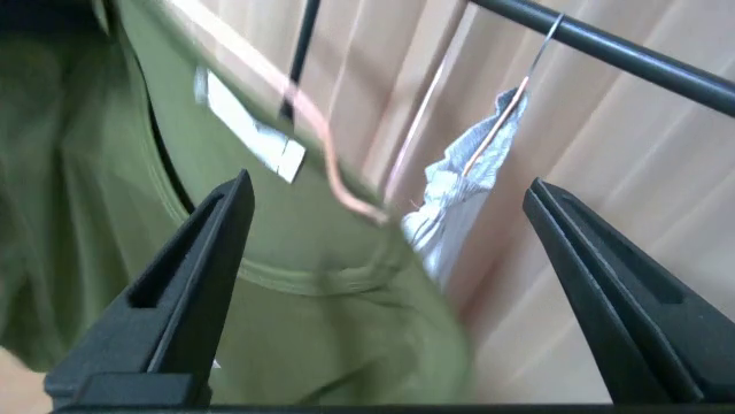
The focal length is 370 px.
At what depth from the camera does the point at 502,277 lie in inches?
29.05

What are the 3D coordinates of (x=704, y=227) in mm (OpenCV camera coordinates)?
(472, 26, 519)

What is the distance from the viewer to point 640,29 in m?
0.471

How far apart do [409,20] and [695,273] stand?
0.589 metres

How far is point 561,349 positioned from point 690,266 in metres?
0.279

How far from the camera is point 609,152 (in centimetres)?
54.9

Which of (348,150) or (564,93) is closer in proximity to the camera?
(564,93)

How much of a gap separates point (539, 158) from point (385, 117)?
29.7cm

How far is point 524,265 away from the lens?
2.302ft

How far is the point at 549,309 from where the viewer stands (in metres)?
0.708

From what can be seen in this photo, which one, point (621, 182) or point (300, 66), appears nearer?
point (621, 182)

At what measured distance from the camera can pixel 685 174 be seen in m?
0.508

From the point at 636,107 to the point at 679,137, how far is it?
0.066 meters

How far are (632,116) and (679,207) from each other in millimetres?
148

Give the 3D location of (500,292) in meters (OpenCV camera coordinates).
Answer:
(0.268, 0.170, 0.755)

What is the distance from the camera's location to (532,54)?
54.9cm

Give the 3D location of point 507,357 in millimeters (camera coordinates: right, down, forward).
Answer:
(303, 322, 808)

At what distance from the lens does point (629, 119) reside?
1.697 feet

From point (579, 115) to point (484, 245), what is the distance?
0.292 m

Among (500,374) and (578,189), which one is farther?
(500,374)

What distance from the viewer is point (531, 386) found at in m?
0.804
